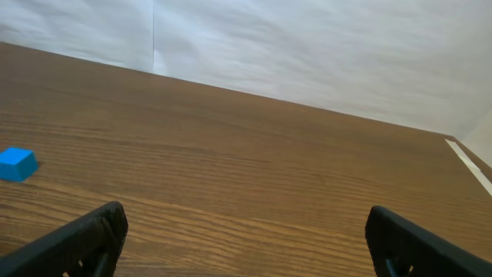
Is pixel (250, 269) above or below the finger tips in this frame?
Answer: Below.
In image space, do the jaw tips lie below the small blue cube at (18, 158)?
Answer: Yes.
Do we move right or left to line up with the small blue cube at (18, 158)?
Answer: Left.
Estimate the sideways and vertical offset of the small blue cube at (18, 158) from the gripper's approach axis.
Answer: 26.0 cm left and 7.8 cm down.
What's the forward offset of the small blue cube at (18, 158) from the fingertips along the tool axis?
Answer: 16.1 cm.
